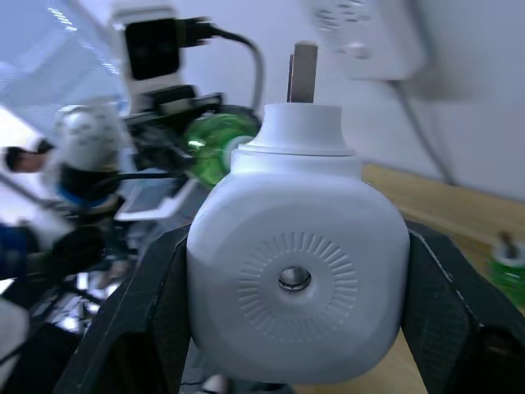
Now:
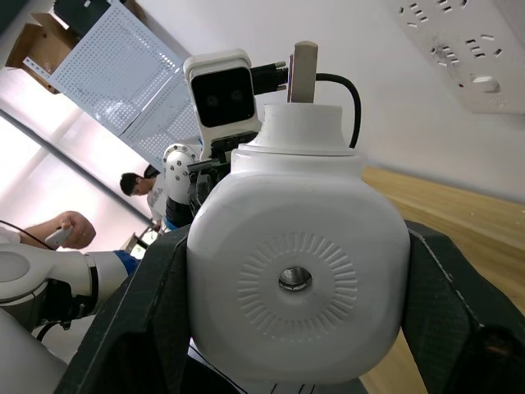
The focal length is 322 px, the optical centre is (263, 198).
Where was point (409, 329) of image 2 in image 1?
on the gripper
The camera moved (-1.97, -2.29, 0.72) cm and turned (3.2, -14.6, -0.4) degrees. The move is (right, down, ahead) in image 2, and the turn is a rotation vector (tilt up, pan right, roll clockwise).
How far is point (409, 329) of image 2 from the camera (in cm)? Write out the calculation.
Same point in image 1: it moves with the camera, so can't triangulate
Estimated depth ≈ 8.2 cm
